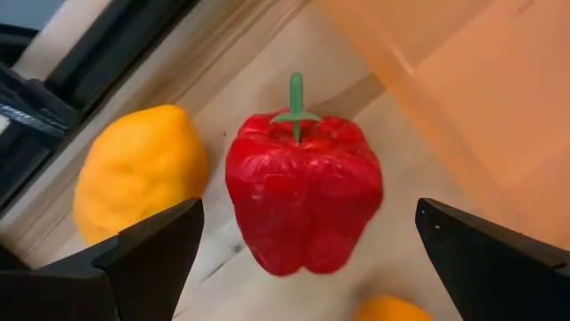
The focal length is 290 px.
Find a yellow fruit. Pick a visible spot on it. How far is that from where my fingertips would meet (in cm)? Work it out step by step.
Where the fingertips would meet: pixel (313, 213), depth ≈ 11.0 cm
Yellow fruit: pixel (143, 173), depth ≈ 10.8 cm
Ahead = object depth − fingertip depth = 10.8 − 11.0 = -0.2 cm
Right of the fingertips ≈ -6.4 cm
Down from the fingertips ≈ -1.5 cm
Total distance = √(ahead² + right² + down²) = √((-0.2)² + (-6.4)² + (-1.5)²) = 6.6 cm
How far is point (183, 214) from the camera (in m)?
0.090
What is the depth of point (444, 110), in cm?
14.5
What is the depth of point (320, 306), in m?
0.182
